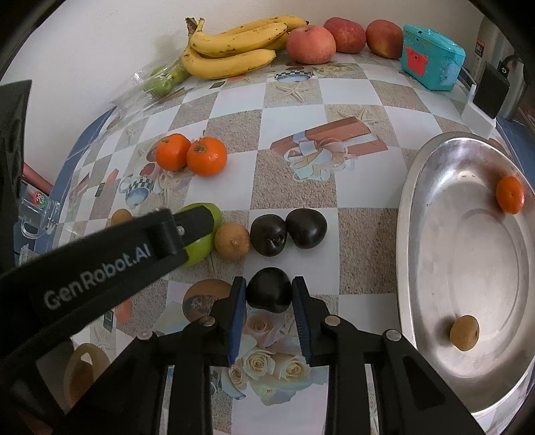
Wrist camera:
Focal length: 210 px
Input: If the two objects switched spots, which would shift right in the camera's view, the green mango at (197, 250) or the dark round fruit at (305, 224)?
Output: the green mango
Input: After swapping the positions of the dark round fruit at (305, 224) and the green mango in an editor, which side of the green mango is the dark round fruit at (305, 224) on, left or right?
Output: left
